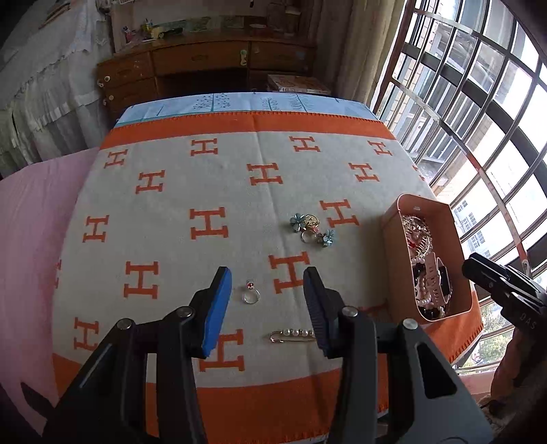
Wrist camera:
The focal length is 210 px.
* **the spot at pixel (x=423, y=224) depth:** 27 cm
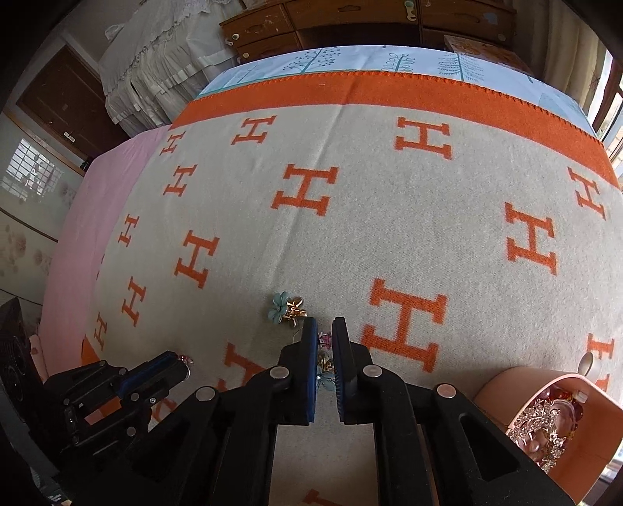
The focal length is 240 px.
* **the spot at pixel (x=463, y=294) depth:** 12 cm
